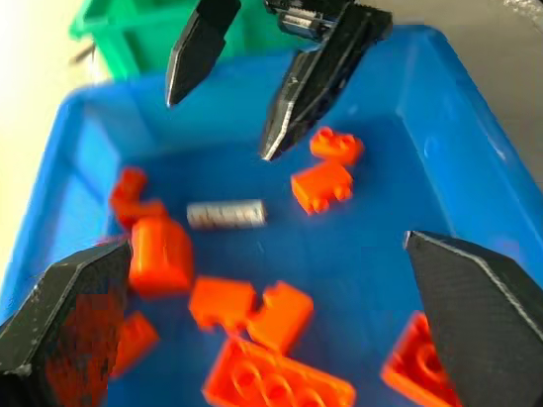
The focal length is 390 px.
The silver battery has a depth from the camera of 23.2 cm.
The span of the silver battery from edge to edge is 1.5 cm.
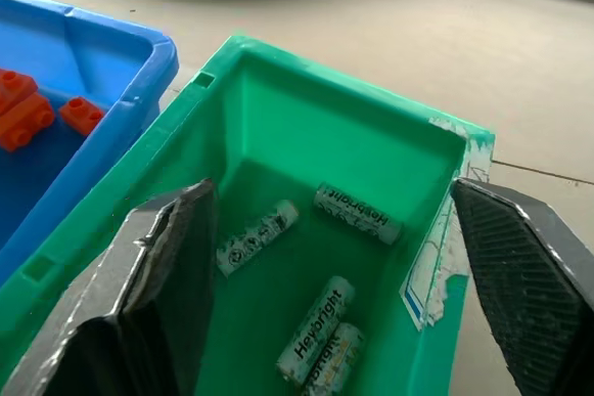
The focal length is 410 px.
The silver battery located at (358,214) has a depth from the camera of 20.2 cm.
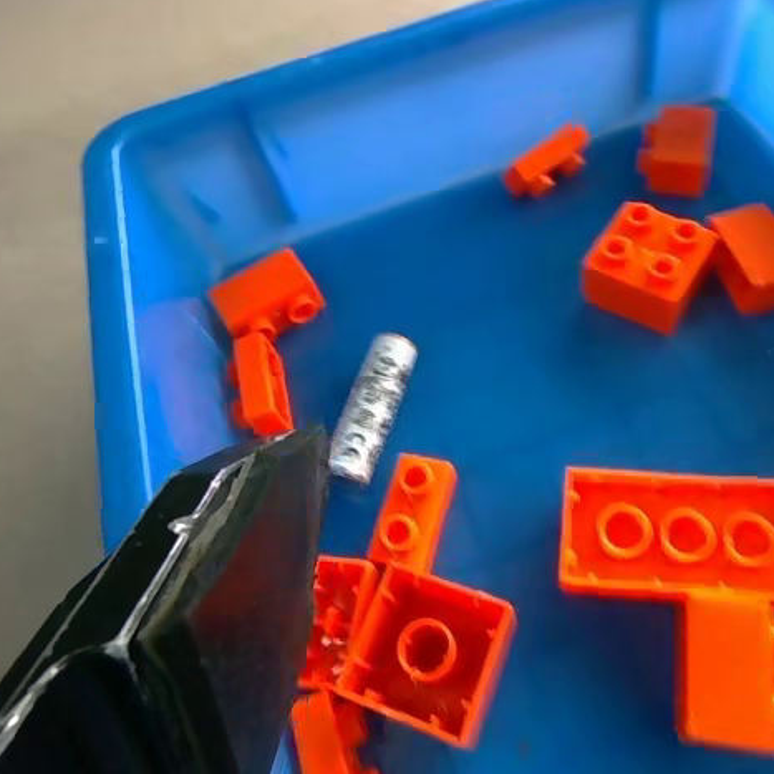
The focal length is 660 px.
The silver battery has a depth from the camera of 18.1 cm.
